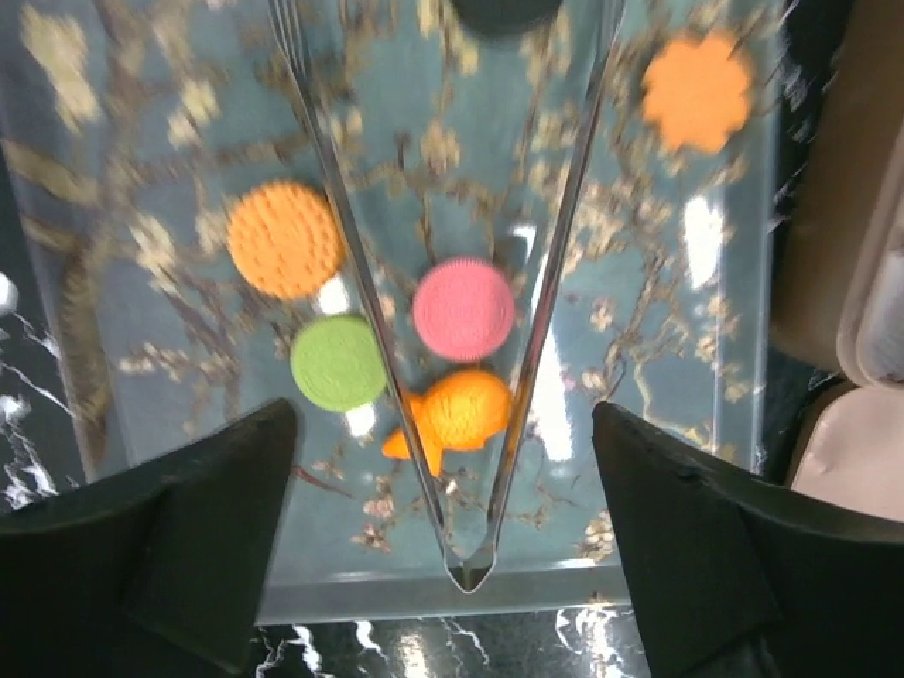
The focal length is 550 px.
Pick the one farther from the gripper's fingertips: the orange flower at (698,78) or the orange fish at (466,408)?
the orange flower
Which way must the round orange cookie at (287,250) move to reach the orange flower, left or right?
right
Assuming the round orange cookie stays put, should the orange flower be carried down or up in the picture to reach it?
down
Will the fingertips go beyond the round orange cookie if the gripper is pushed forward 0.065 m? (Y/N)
N
